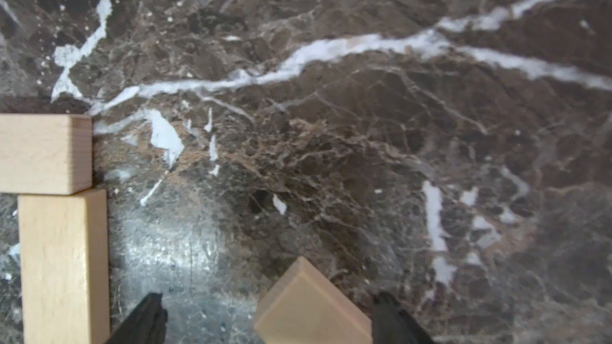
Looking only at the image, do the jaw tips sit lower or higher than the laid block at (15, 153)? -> lower
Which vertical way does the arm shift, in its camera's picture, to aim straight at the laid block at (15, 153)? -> up
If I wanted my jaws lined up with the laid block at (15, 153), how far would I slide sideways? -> 10.0 centimetres left
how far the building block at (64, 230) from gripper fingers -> 8.6 centimetres
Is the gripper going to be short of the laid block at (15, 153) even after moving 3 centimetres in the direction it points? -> yes
